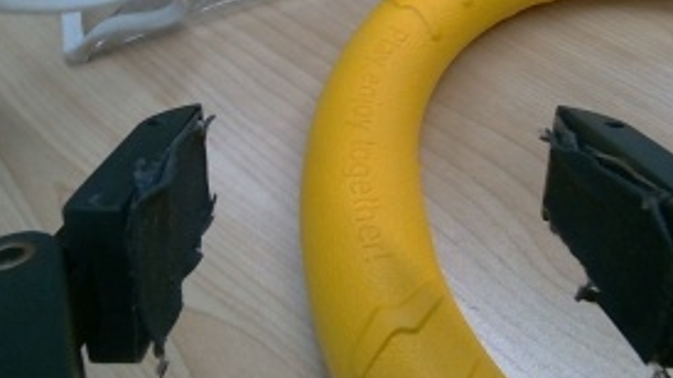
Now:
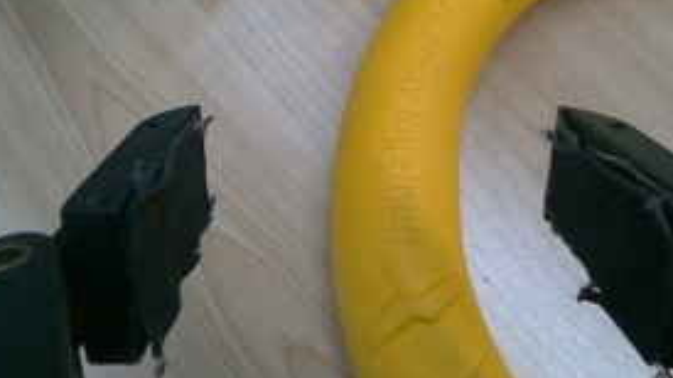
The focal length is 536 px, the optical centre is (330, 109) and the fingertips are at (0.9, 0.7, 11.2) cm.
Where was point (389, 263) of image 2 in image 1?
[363, 281]
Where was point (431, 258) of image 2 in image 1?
[404, 271]
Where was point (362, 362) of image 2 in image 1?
out of view
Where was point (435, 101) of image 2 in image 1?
[386, 130]
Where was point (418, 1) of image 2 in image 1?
[356, 50]
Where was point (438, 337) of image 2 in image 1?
[424, 346]
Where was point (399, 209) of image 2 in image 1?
[364, 229]
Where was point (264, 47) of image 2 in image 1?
[223, 128]
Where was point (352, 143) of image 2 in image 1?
[313, 180]
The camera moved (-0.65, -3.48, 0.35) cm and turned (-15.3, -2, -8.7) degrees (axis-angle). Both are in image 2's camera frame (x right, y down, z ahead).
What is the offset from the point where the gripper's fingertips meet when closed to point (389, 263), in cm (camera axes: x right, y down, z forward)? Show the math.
Same point in image 1: (363, 281)
Lens distortion: small
Corrected for the turn = (363, 281) rotated by (15.3, 2, 8.7) degrees = (365, 137)
Parallax in y = 137 − 263 = -126 px
Pixels from centre = 137 − 109 = 28 px
Depth = (focal length × move down − pixels from centre × move ahead) / parallax = (536 × (-3.48) − 28 × 0.35) / (-126) = (-1865.28 − 9.8) / (-126) = -1875.08 / (-126) = 14.9 cm
Right of the camera = (x − centre x) × depth / focal length = (389 − 330) × 14.9 / 536 = 1.6 cm
Down from the camera = (y − centre y) × depth / focal length = (263 − 109) × 14.9 / 536 = 4.3 cm
From the fingertips = (right, down, depth) − fingertips = (1.6, 4.3, 14.9) − (0.9, 0.7, 11.2) = (0.7, 3.6, 3.7) cm
Between the fingers? no
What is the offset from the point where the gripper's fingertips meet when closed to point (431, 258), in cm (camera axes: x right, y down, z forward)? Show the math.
Same point in image 1: (404, 271)
Lens distortion: small
Corrected for the turn = (404, 271) rotated by (15.3, 2, 8.7) degrees = (406, 134)
Parallax in y = 134 − 258 = -124 px
Pixels from centre = 134 − 109 = 25 px
Depth = (focal length × move down − pixels from centre × move ahead) / parallax = (536 × (-3.48) − 25 × 0.35) / (-124) = (-1865.28 − 8.75) / (-124) = -1874.03 / (-124) = 15.1 cm
Right of the camera = (x − centre x) × depth / focal length = (431 − 330) × 15.1 / 536 = 2.8 cm
Down from the camera = (y − centre y) × depth / focal length = (258 − 109) × 15.1 / 536 = 4.2 cm
From the fingertips = (right, down, depth) − fingertips = (2.8, 4.2, 15.1) − (0.9, 0.7, 11.2) = (1.9, 3.5, 3.9) cm
Between the fingers? no
